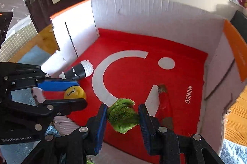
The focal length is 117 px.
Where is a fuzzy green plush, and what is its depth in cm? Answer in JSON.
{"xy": [122, 117], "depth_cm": 10.9}
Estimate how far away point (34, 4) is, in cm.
78.0
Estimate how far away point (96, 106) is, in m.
0.166
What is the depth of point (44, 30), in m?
0.444
